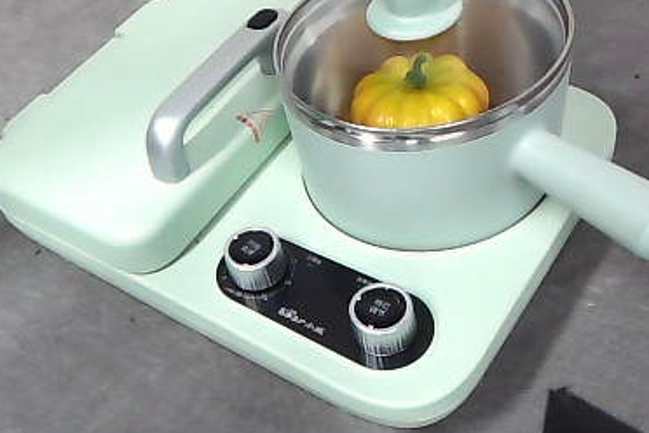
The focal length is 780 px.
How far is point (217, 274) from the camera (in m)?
0.459
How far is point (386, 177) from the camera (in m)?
0.404
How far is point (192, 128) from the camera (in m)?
0.472
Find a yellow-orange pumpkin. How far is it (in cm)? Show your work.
Location: (417, 91)
Opposite edges: (353, 90), (489, 90)
Apparent size = 489 - 353 = 136 px
Real size ~ 7.8 cm
Distance from the camera = focal length * real size / apparent size = 780 * 7.8 / 136 = 44.7 cm
